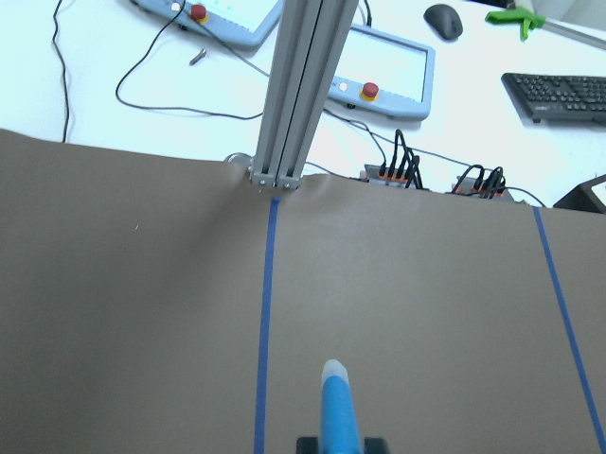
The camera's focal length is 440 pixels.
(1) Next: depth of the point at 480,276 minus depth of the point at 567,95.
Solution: -38.0 cm
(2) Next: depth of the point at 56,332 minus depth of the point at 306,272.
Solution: -8.9 cm
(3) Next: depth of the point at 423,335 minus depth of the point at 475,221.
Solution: -10.6 cm
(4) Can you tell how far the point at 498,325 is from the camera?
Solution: 55.4 cm
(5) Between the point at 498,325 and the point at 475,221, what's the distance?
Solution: 15.5 cm
